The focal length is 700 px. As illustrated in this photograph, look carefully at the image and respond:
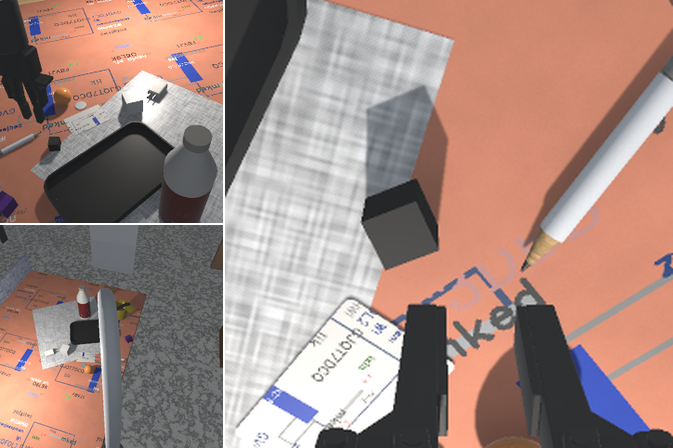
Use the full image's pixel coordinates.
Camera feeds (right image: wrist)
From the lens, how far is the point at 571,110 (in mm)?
244

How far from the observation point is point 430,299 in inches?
10.86

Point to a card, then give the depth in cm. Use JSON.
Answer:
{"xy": [331, 385], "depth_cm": 29.2}

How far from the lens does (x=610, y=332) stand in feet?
0.94

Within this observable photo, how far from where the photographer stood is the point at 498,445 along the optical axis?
29.0 centimetres

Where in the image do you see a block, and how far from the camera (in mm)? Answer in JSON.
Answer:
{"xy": [400, 224], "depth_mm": 238}

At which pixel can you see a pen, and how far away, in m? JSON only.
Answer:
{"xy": [615, 152], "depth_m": 0.240}

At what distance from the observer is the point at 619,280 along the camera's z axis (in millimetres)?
275

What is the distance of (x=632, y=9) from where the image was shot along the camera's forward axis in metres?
0.23
